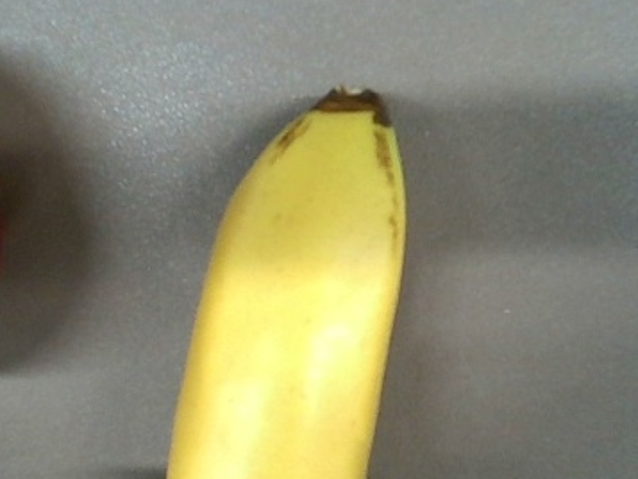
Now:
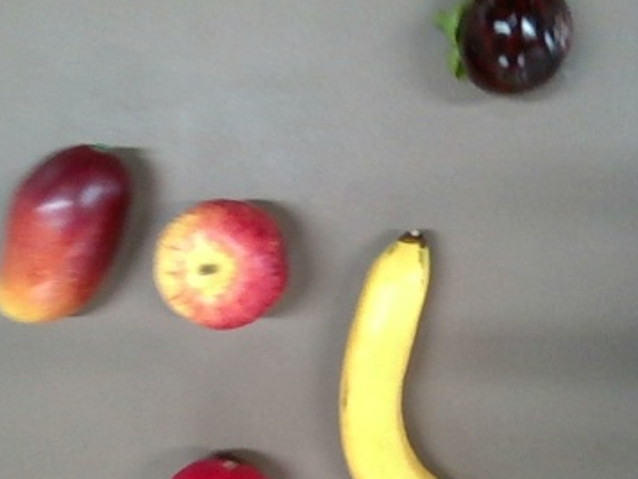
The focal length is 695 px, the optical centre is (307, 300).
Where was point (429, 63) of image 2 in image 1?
out of view
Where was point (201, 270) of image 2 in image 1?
out of view
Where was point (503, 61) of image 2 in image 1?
out of view
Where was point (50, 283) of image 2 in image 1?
out of view
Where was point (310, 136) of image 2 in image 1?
out of view
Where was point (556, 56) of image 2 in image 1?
out of view
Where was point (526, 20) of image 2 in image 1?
out of view
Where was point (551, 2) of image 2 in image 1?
out of view
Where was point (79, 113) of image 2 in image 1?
out of view
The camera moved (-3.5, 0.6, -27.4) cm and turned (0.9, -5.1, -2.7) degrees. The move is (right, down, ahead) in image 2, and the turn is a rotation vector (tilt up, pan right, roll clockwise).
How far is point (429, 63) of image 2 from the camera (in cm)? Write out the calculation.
Match in image 1: out of view, so can't triangulate
Depth ≈ 39.4 cm
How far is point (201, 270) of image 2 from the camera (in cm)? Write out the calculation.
Match in image 1: out of view, so can't triangulate
Depth ≈ 37.5 cm
